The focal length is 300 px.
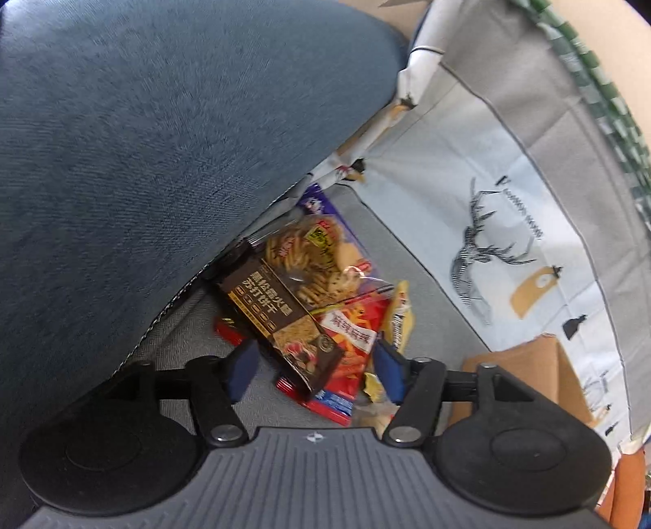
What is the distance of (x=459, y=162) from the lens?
0.403 metres

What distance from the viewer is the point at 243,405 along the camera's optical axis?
189mm

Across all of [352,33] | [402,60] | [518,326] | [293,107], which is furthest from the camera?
[518,326]

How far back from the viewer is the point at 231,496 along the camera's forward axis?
4.2 centimetres

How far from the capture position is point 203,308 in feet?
0.657

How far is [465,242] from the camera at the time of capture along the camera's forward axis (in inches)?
17.53

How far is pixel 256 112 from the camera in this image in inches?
4.32

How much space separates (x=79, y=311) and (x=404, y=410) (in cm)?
9.0

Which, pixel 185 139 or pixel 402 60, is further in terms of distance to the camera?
pixel 402 60

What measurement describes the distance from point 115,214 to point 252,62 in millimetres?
83

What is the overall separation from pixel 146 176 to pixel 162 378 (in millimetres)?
60

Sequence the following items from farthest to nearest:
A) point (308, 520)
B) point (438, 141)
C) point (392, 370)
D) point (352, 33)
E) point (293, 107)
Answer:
1. point (438, 141)
2. point (352, 33)
3. point (293, 107)
4. point (392, 370)
5. point (308, 520)

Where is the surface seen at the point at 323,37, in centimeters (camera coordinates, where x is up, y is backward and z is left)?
(15.6, -15.7, -0.5)

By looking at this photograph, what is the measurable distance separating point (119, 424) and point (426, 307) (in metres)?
0.343

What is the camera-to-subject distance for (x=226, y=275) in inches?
7.77

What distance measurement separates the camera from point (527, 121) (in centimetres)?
34.1

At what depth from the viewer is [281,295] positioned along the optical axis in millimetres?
213

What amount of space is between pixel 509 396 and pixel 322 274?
17.5 centimetres

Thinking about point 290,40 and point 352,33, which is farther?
point 352,33

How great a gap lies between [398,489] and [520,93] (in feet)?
1.672

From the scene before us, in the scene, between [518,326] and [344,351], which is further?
[518,326]

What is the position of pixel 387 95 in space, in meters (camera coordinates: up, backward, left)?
(0.198, -0.292, -0.080)

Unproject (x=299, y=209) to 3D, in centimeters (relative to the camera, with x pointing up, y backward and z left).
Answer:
(6.1, -28.7, 1.6)
